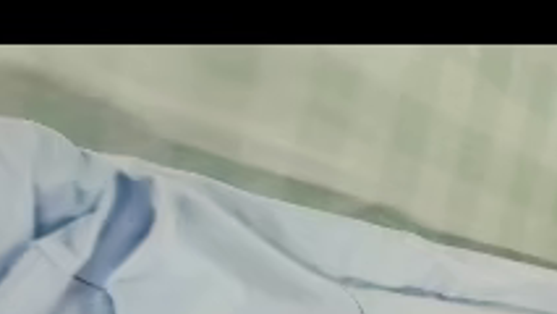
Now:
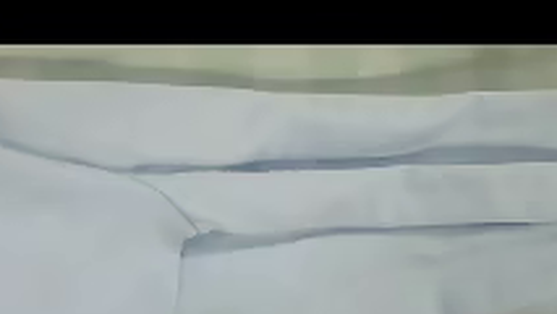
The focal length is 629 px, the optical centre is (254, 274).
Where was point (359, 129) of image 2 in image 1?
out of view
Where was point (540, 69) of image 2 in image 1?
out of view
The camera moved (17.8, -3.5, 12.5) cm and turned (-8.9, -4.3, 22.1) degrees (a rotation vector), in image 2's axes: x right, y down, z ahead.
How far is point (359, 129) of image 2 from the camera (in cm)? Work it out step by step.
In image 1: out of view, so can't triangulate
Depth by eye ≈ 38.4 cm
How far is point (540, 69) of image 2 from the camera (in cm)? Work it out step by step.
In image 1: out of view, so can't triangulate
Depth by eye ≈ 49.0 cm
